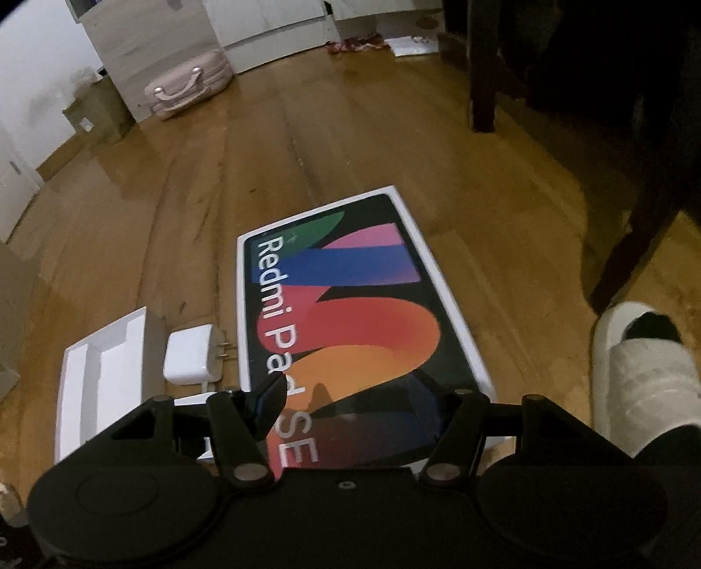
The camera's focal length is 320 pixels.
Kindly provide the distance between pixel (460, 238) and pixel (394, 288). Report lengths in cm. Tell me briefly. The distance separating pixel (460, 238) and pixel (394, 288) is roughly 11.2 centimeters.
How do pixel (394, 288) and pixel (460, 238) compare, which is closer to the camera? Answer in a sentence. Looking at pixel (394, 288) and pixel (460, 238), the camera sits closer to pixel (394, 288).
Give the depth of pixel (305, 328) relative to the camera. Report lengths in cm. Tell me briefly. The picture puts pixel (305, 328) at a depth of 24.1 centimeters.
